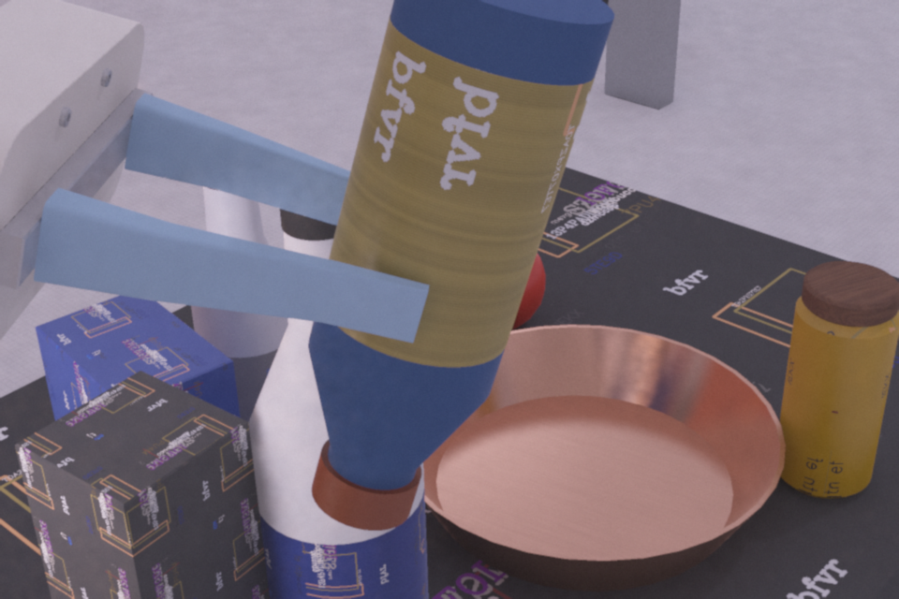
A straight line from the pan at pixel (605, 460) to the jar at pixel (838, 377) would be sixteen centimetres long.
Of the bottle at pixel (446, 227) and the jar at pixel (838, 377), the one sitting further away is the jar.
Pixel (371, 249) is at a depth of thirty-two centimetres.
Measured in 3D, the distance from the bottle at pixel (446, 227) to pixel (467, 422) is fifty-six centimetres.
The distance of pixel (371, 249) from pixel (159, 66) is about three hundred three centimetres.
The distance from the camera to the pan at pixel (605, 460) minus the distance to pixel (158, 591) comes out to thirty centimetres.
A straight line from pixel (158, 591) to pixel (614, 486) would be thirty-six centimetres long.
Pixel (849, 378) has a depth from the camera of seventy-four centimetres.
